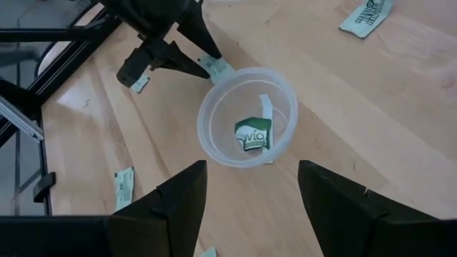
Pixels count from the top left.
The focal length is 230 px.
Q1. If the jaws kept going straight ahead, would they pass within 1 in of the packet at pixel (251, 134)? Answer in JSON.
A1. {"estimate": false}

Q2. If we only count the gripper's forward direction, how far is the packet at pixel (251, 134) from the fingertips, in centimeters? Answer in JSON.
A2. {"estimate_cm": 15.5}

